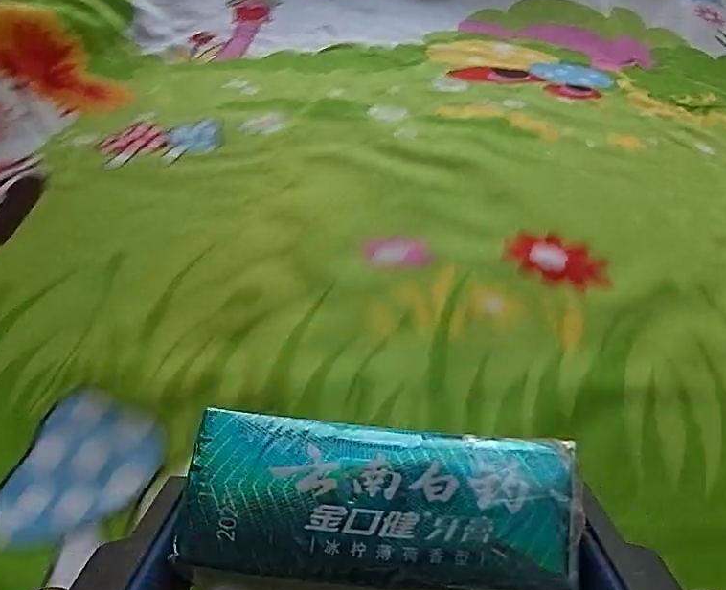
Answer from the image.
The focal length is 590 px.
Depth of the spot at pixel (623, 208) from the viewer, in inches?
Maybe 9.3 inches.
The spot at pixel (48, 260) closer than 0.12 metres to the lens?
No.
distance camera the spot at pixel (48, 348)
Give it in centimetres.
I'd estimate 17.3 centimetres.
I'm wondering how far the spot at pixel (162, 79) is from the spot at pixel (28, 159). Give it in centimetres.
Around 10.1 centimetres.
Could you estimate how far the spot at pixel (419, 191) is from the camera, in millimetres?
238 millimetres.
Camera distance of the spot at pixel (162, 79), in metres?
The camera is 0.328 metres from the spot at pixel (162, 79).
